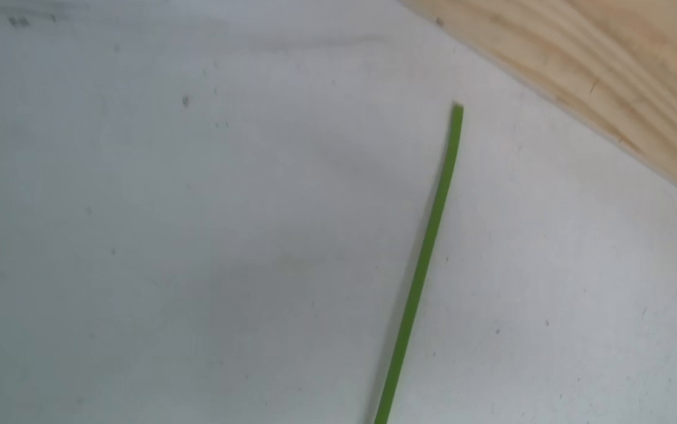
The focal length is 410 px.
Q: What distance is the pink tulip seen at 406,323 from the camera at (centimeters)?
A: 16.4 cm
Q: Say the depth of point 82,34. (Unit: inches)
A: 6.4 in
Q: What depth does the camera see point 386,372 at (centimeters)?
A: 16.0 cm
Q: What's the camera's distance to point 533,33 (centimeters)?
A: 16.6 cm
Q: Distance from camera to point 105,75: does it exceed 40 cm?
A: no
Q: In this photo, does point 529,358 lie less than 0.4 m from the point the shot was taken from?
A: yes
